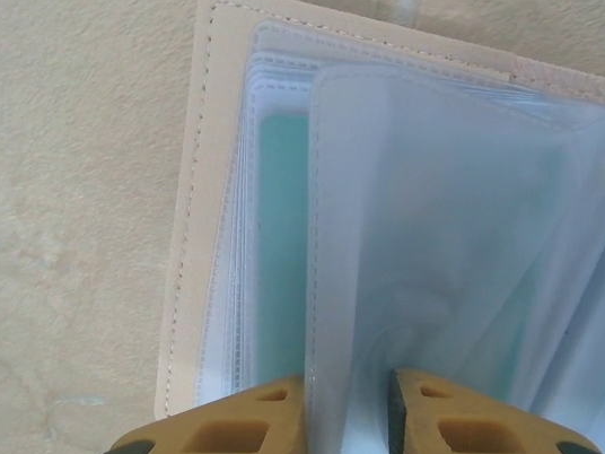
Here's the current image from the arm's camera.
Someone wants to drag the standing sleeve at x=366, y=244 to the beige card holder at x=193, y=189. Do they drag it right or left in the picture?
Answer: left
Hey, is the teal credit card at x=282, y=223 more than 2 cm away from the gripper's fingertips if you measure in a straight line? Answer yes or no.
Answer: yes
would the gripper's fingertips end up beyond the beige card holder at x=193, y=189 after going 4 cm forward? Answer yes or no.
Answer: yes
